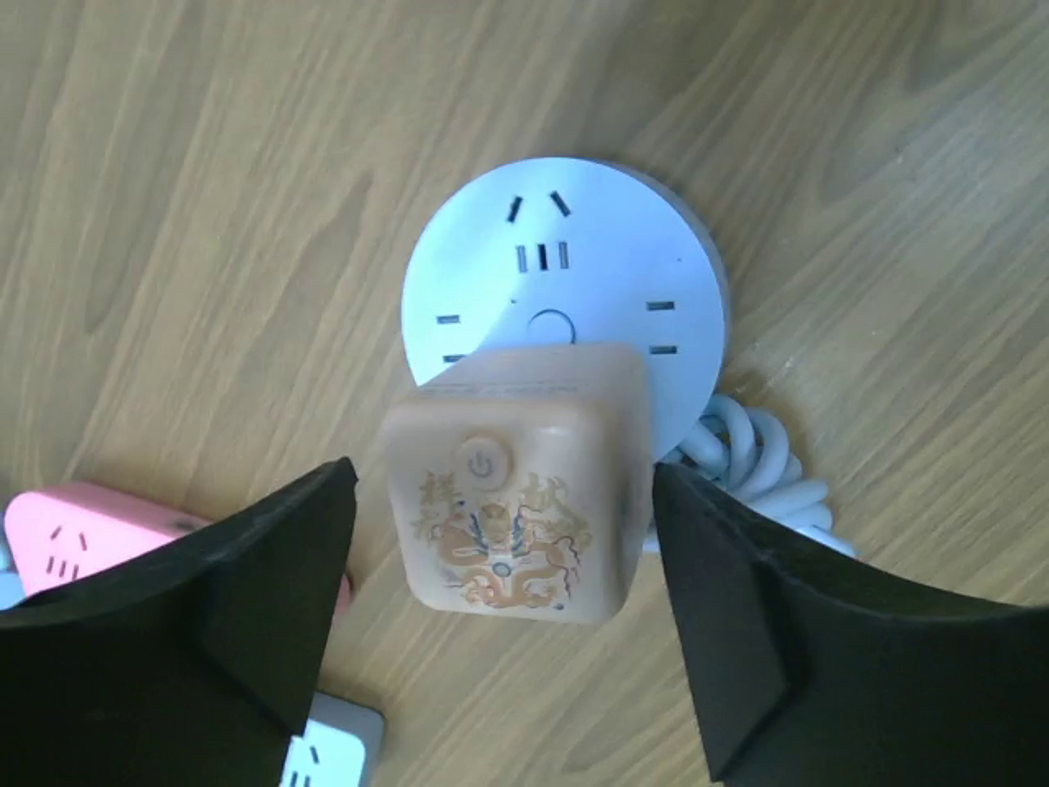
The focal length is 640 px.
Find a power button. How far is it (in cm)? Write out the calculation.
Location: (482, 458)
Endpoints: (456, 463), (510, 463)
Apparent size = 510 − 456 = 54 px
True size ≈ 1.2 cm
Distance from the camera = focal length × true size / apparent size = 640 × 1.2 / 54 = 14.2 cm
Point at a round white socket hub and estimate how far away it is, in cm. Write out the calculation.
Location: (551, 250)
Endpoints: (419, 244), (726, 338)
Apparent size = √((726 − 419)² + (338 − 244)²) = 321 px
True size ≈ 9.5 cm
Distance from the camera = focal length × true size / apparent size = 640 × 9.5 / 321 = 18.9 cm
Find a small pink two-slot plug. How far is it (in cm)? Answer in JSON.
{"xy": [71, 532], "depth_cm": 27.0}
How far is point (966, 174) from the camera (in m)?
0.180
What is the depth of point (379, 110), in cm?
21.3
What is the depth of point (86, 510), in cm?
26.9
